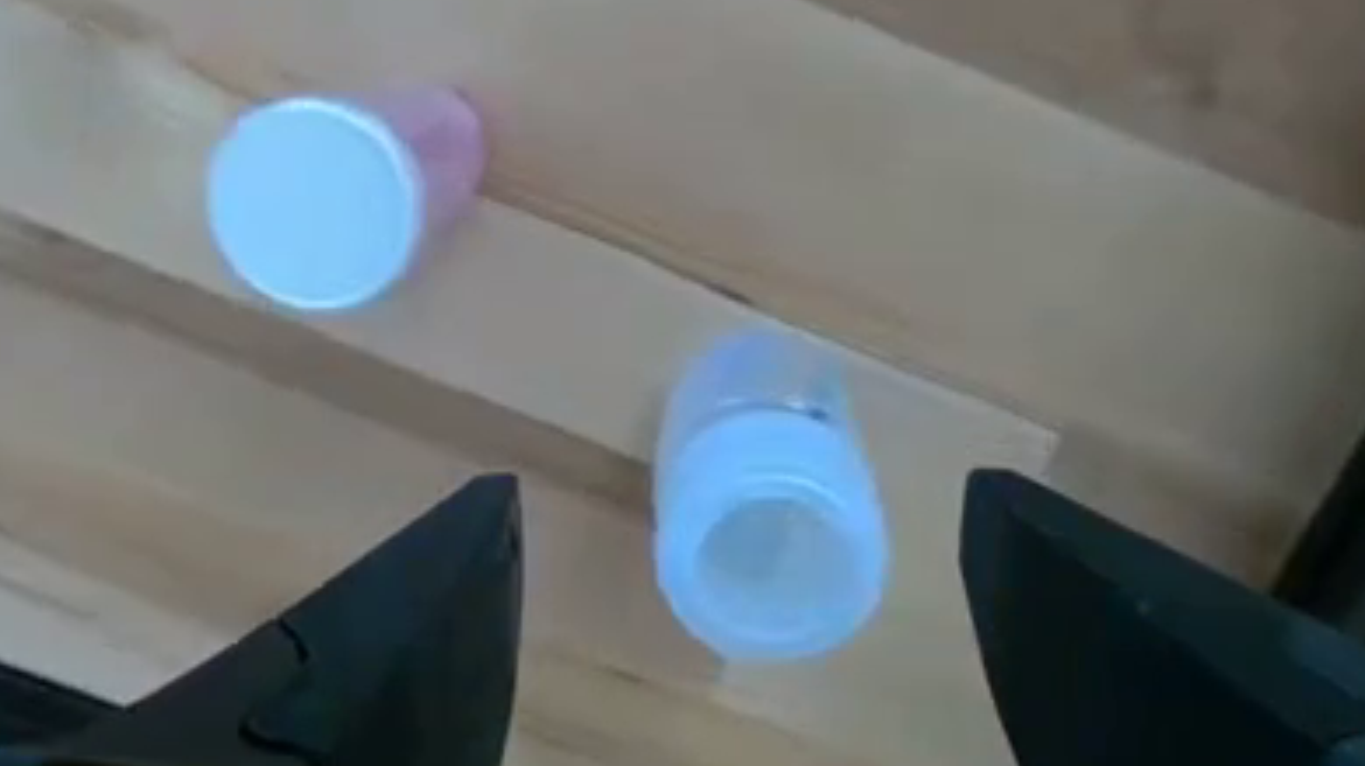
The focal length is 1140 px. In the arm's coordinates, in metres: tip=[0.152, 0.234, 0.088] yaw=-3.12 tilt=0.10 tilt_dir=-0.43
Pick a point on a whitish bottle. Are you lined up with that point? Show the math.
Whitish bottle: at (768, 515)
Spot straight below the gripper: (764, 251)
Offset right in the image ≈ 0.001 m
Offset up in the image ≈ -0.019 m
Image right, in the arm's axes = (cos(yaw), sin(yaw)) = (cos(-3.12), sin(-3.12)) = (-1.000, -0.022)
Image up, in the arm's axes = (-sin(yaw), cos(yaw)) = (0.022, -1.000)
Move = offset right * image right + offset up * image up = 0.001 * (-1.000, -0.022) + (-0.019) * (0.022, -1.000) = (-0.001, 0.019) m
Target = tip + move = (0.152, 0.234) + (-0.001, 0.019) = (0.151, 0.253) m
Length of the move = sqrt((-0.001)^2 + 0.019^2) = 0.019 m
Lined up (within 0.02 m)? 0.019 < 0.02, so yes
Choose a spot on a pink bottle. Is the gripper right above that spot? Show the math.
Pink bottle: at (341, 201)
Spot straight below the gripper: (764, 251)
Offset right in the image ≈ -0.054 m
Offset up in the image ≈ 0.022 m
Image right, in the arm's axes = (cos(yaw), sin(yaw)) = (cos(-3.12), sin(-3.12)) = (-1.000, -0.022)
Image up, in the arm's axes = (-sin(yaw), cos(yaw)) = (0.022, -1.000)
Move = offset right * image right + offset up * image up = -0.054 * (-1.000, -0.022) + 0.022 * (0.022, -1.000) = (0.054, -0.021) m
Target = tip + move = (0.152, 0.234) + (0.054, -0.021) = (0.206, 0.213) m
Length of the move = sqrt(0.054^2 + (-0.021)^2) = 0.058 m
Lined up (within 0.02 m)? 0.058 >= 0.02, so no
